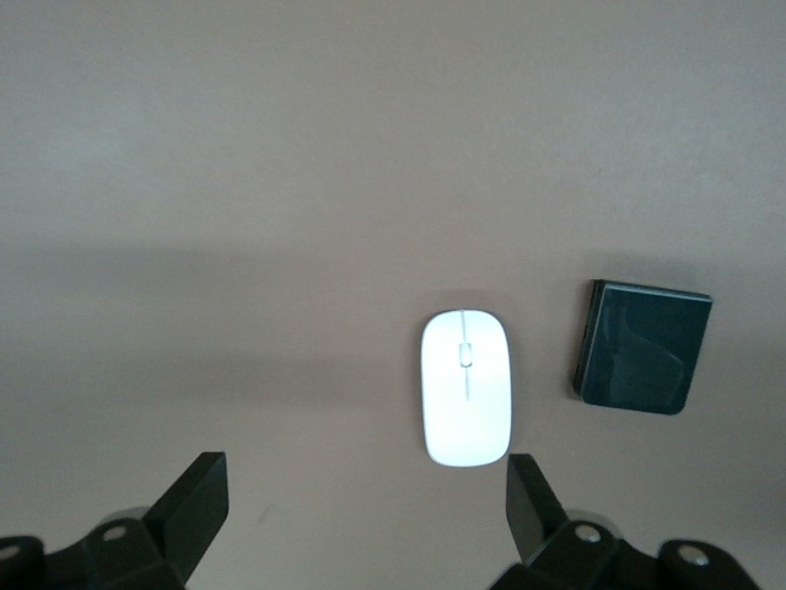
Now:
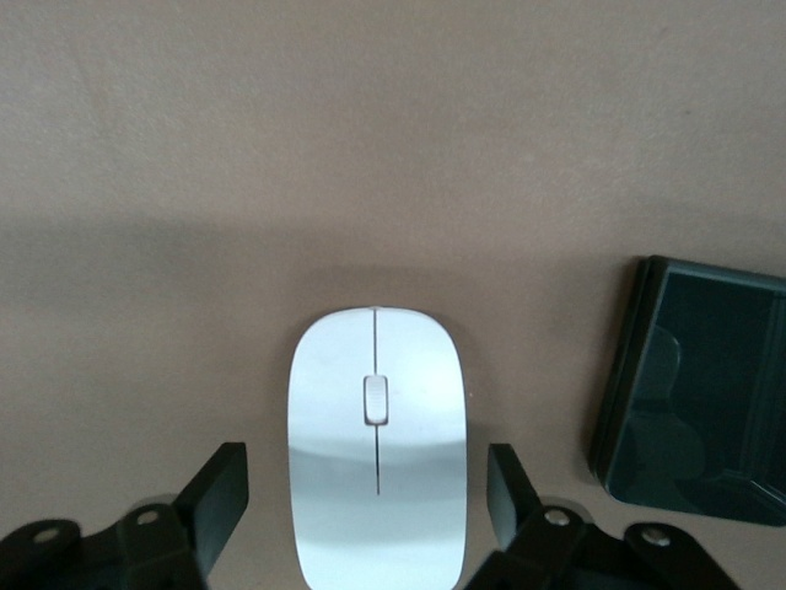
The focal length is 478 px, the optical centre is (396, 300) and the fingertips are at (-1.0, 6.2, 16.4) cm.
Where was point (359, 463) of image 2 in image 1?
[458, 384]
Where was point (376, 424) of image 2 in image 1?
[466, 366]
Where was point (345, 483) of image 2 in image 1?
[451, 394]
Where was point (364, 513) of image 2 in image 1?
[460, 407]
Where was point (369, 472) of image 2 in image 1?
[462, 388]
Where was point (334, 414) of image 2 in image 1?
[445, 363]
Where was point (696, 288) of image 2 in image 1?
[623, 297]
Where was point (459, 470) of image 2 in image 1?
[507, 393]
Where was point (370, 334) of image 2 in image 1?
[460, 323]
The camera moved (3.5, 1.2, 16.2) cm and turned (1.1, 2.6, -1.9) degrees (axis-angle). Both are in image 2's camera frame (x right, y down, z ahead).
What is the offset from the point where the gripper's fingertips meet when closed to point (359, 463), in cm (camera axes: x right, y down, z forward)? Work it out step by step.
In image 1: (458, 384)
Lens distortion: small
Without the rotation = (458, 384) rotated by (-1.1, -2.6, 1.9) degrees = (433, 395)
Disparity in x = 433 − 359 = 74 px
Pixels from centre = 433 − 396 = 37 px
Depth = (focal length × move right − pixels from centre × move ahead) / disparity = (478 × 3.5 − 37 × 16.2) / 74 = (1673 − 599.4) / 74 = 1073.6 / 74 = 14.5 cm
Right of the camera = (x − centre x) × depth / focal length = (359 − 396) × 14.5 / 478 = -1.1 cm
Down from the camera = (y − centre y) × depth / focal length = (463 − 300) × 14.5 / 478 = 4.9 cm
From the fingertips = (right, down, depth) − fingertips = (-1.1, 4.9, 14.5) − (-1.0, 6.2, 16.4) = (-0.1, -1.3, -1.9) cm
Would closing now pinch that exact spot? maybe
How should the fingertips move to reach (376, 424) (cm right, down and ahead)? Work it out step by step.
In image 1: (466, 366)
Lens distortion: small
Without the rotation = (466, 366) rotated by (-1.1, -2.6, 1.9) degrees = (442, 377)
Disparity in x = 442 − 376 = 66 px
Pixels from centre = 442 − 396 = 46 px
Depth = (focal length × move right − pixels from centre × move ahead) / disparity = (478 × 3.5 − 46 × 16.2) / 66 = (1673 − 745.2) / 66 = 927.8 / 66 = 14.1 cm
Right of the camera = (x − centre x) × depth / focal length = (376 − 396) × 14.1 / 478 = -0.6 cm
Down from the camera = (y − centre y) × depth / focal length = (424 − 300) × 14.1 / 478 = 3.7 cm
From the fingertips = (right, down, depth) − fingertips = (-0.6, 3.7, 14.1) − (-1.0, 6.2, 16.4) = (0.4, -2.5, -2.3) cm
Would closing now pinch that exact spot? no
